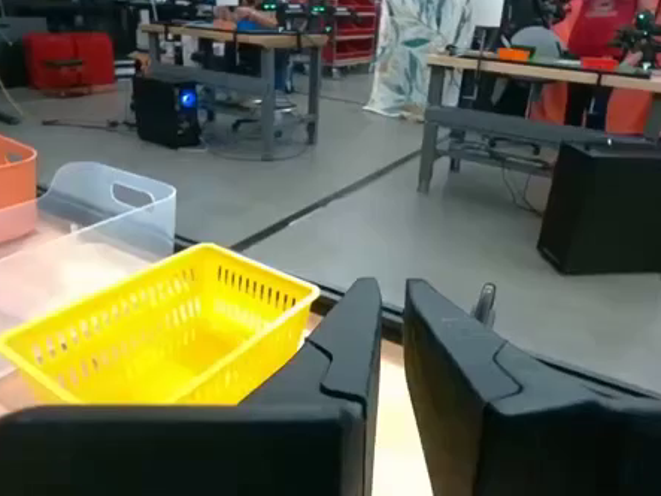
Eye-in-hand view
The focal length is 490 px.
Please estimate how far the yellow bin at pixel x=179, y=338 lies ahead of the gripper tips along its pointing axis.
7.5 inches
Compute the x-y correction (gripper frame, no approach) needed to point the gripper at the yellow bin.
left: 5.2 inches and down: 5.4 inches
